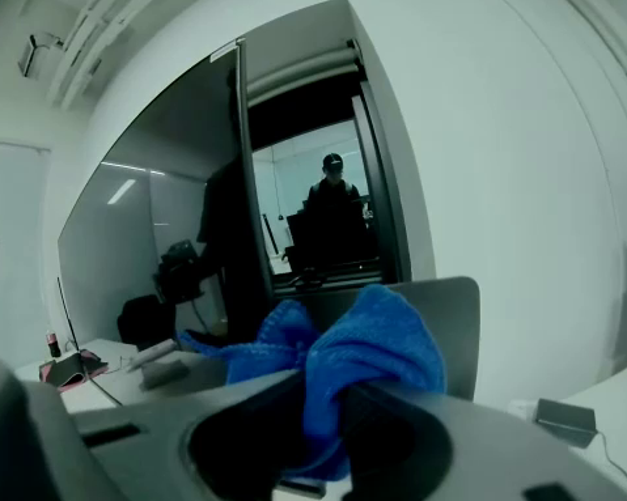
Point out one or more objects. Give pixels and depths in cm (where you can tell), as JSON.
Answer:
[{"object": "cloth", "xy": [358, 342], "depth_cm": 8.6}, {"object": "monitor", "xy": [155, 243]}]

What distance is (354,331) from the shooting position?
0.089 meters

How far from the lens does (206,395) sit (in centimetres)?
6.0

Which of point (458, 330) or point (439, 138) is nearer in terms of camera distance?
point (458, 330)

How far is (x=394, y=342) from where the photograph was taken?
0.084 metres

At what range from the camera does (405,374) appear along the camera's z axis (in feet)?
0.250

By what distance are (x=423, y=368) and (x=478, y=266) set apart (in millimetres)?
278

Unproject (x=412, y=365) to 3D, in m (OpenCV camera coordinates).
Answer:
(0.048, 0.055, 0.079)

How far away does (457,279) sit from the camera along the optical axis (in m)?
0.202

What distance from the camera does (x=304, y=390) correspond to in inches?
3.36

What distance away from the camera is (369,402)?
0.066m

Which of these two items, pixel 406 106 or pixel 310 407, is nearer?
pixel 310 407

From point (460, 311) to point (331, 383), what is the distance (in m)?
0.211

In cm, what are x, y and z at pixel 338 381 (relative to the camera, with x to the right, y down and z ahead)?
(1.1, 6.0, 7.9)

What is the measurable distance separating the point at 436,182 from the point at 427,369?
0.304 metres

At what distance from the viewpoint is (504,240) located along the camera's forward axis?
0.803 feet

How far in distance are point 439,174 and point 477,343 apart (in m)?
0.262

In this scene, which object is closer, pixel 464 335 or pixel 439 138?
pixel 464 335
